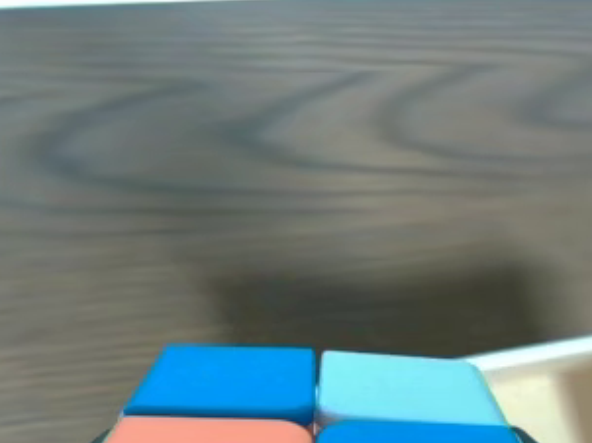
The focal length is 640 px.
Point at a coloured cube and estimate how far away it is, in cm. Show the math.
Position in the image: (210, 381)
Endpoints: (147, 377), (314, 387)
Apparent size = √((314 - 147)² + (387 - 377)²) = 167 px
True size ≈ 2.4 cm
Depth = focal length × true size / apparent size = 640 × 2.4 / 167 = 9.2 cm
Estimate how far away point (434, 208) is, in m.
0.387
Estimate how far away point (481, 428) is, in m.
0.083
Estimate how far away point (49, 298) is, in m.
0.325
